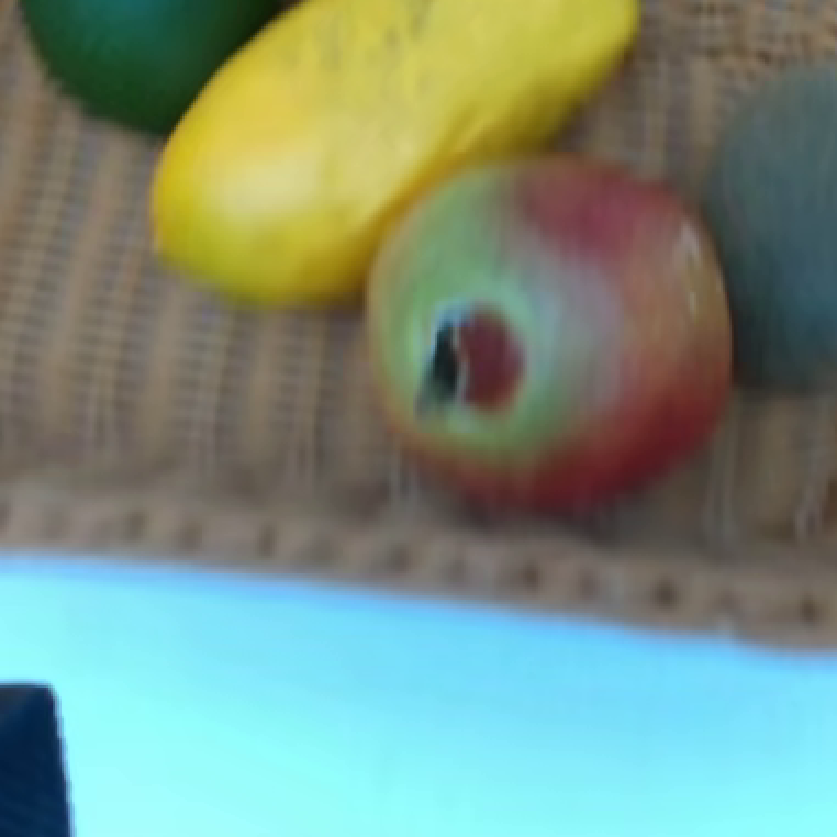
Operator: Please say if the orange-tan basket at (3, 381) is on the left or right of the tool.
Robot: I'd say left.
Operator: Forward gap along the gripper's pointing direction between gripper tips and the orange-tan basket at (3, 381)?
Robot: Approximately 20.2 centimeters.
